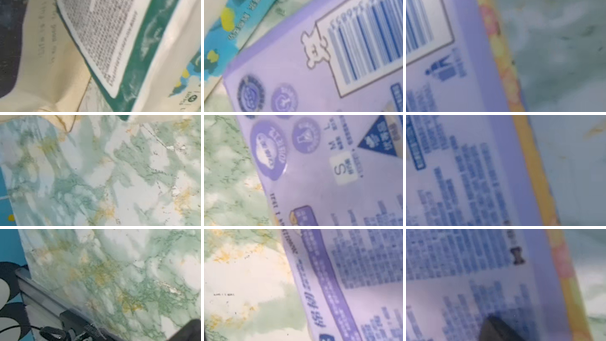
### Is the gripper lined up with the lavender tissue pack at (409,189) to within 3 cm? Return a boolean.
false

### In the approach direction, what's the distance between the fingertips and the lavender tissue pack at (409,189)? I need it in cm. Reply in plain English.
That'd be 1.5 cm.

